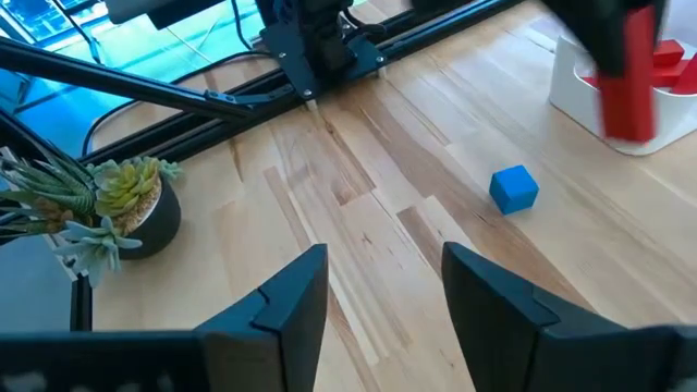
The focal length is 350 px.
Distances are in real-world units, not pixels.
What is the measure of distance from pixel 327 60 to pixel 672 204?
1.283 ft

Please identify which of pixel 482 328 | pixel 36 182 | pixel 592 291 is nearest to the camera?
pixel 482 328

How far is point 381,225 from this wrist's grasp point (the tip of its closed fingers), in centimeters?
24.5

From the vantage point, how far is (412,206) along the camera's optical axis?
359 mm

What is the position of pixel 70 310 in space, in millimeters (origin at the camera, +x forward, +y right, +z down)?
(362, -294, 118)

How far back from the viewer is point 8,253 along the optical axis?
0.43 m

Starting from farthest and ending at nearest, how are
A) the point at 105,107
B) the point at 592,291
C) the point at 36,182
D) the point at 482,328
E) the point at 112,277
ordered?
the point at 105,107 > the point at 112,277 > the point at 36,182 > the point at 592,291 > the point at 482,328

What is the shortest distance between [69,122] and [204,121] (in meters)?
0.28

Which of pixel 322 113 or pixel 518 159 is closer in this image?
pixel 518 159

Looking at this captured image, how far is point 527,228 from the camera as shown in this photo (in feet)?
1.06

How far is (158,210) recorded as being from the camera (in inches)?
13.76

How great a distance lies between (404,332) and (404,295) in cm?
3.1

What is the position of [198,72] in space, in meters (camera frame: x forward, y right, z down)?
(0.585, -0.258, -0.209)

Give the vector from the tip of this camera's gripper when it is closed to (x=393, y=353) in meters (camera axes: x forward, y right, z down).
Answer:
(0.174, 0.022, 0.107)

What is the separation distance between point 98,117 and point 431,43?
532 millimetres

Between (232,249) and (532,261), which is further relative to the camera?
(232,249)

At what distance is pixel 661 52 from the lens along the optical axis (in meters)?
0.37

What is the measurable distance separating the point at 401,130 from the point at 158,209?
0.914ft

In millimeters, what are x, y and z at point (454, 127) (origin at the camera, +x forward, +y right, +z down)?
(410, 118, -81)

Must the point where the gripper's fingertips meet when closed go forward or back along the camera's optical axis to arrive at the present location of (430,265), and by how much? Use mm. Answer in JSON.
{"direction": "forward", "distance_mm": 211}

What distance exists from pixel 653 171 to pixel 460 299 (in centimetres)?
35.7

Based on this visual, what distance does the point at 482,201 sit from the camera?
1.140ft

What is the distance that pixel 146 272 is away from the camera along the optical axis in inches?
14.67

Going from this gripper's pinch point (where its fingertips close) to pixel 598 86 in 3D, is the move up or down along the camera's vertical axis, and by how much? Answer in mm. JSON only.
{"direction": "up", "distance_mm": 83}

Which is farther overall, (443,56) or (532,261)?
(443,56)

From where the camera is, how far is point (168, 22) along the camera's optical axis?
2.262 ft

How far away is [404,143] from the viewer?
41.1 centimetres
